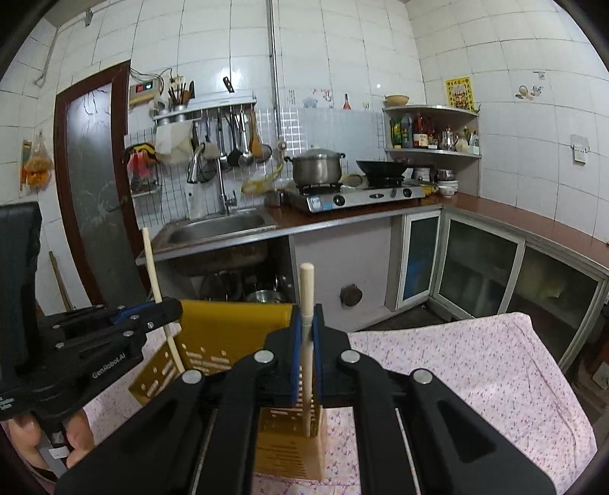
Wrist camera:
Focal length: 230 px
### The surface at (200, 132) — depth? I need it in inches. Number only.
43.5

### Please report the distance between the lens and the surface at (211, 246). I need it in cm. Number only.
79.8

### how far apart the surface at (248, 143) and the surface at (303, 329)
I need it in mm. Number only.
1267

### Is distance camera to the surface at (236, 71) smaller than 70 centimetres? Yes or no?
no

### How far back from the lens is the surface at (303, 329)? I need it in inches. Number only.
4.2

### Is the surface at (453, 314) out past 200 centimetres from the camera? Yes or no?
no

